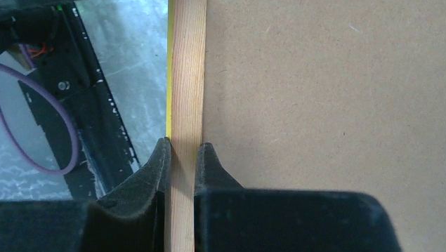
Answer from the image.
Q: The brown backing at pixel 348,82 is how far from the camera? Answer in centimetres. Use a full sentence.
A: The range from the camera to the brown backing at pixel 348,82 is 27.8 centimetres.
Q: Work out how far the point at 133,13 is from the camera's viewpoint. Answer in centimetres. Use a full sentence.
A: The distance from the camera to the point at 133,13 is 32.4 centimetres.
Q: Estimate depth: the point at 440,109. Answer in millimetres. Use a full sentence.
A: In camera coordinates, the point at 440,109 has a depth of 267 millimetres.
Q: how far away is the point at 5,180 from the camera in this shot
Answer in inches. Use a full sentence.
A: From where the picture was taken, the point at 5,180 is about 17.1 inches away.
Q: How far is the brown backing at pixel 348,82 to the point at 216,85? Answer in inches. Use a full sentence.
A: distance from the brown backing at pixel 348,82 to the point at 216,85 is roughly 4.8 inches
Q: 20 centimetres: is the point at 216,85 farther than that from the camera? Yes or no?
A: Yes
